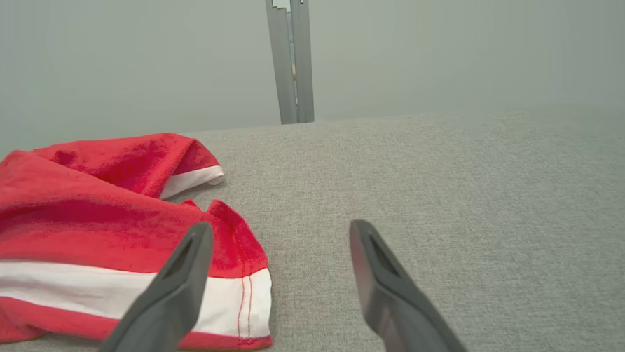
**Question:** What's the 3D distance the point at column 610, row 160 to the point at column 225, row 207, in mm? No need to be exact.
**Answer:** 336 millimetres

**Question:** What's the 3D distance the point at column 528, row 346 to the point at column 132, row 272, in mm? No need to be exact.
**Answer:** 222 millimetres

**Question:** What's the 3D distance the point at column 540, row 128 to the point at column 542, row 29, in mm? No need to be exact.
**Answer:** 391 millimetres

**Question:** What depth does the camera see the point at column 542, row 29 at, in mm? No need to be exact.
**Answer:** 679 millimetres

